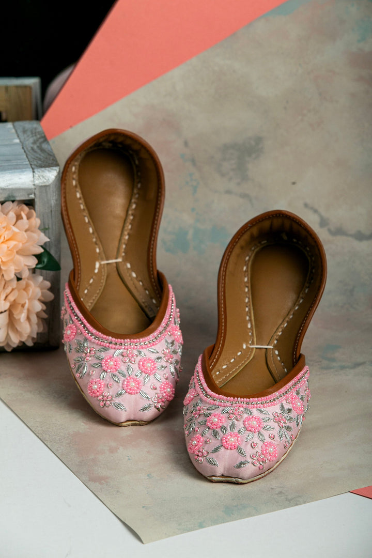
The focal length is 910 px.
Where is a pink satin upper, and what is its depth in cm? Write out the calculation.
Location: (124, 365)
Endpoints: (63, 339), (175, 386)
Span in pixels = sqrt((175 - 63)^2 + (386 - 339)^2) = 121 px
Real span ≈ 8.1 cm
Distance from the camera = focal length * real span / span in pixels = 910 * 8.1 / 121 = 60.9 cm
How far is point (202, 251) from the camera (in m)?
0.836
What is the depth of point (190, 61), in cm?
82.3
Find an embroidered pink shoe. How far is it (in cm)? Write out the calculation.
Location: (118, 281)
Endpoints: (106, 132), (128, 424)
Span in pixels = sqrt((128 - 106)^2 + (424 - 132)^2) = 293 px
Real span ≈ 22.5 cm
Distance from the camera = focal length * real span / span in pixels = 910 * 22.5 / 293 = 69.9 cm
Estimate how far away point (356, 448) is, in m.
0.606
